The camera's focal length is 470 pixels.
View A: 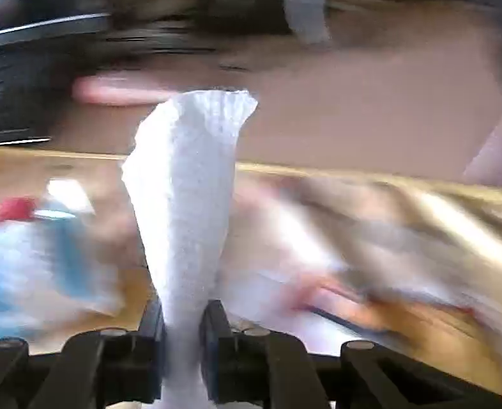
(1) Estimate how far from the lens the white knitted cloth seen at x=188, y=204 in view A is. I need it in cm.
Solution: 13.3cm
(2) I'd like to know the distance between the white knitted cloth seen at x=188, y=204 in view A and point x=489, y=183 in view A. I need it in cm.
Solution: 20.5cm
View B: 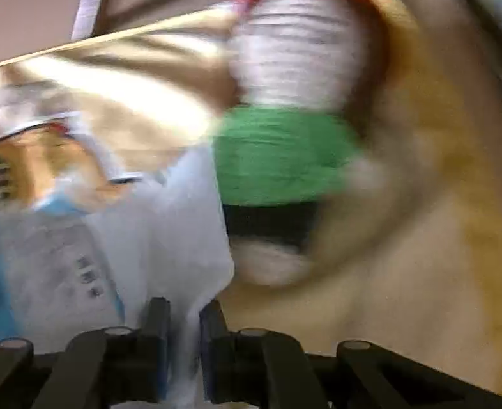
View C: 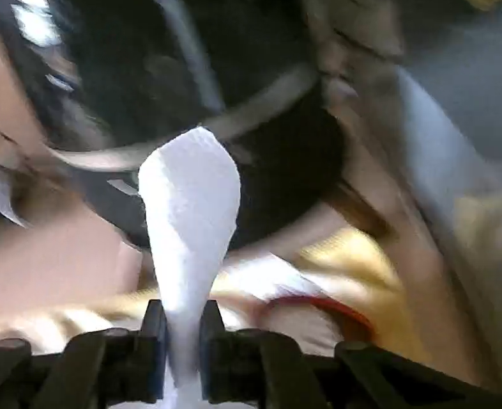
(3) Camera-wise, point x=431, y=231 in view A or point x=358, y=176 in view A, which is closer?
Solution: point x=431, y=231 in view A
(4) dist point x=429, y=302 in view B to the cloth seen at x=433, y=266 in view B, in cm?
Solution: 1.5cm
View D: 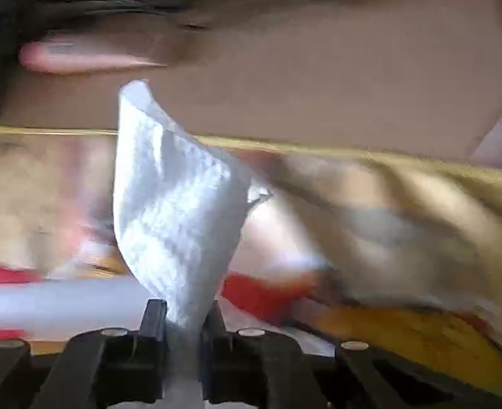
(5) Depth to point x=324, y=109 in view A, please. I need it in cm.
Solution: 34.1cm
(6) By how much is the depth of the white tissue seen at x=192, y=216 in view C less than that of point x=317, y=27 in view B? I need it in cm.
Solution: 3.0cm
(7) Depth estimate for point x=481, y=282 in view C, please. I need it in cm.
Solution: 23.6cm
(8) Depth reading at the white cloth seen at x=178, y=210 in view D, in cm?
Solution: 13.4cm
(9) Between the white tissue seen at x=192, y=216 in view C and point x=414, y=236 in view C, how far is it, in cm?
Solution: 22.4cm
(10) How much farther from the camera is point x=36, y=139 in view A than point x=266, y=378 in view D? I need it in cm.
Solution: 32.5cm
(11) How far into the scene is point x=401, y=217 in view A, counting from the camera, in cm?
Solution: 26.2cm
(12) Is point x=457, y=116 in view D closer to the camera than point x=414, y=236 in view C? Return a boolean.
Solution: true
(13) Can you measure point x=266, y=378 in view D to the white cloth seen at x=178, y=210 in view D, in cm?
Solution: 6.7cm
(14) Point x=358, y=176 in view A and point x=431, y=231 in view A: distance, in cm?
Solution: 6.1cm
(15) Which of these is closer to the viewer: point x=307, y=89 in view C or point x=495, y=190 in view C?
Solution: point x=495, y=190 in view C
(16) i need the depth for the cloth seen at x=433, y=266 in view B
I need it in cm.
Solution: 17.3cm
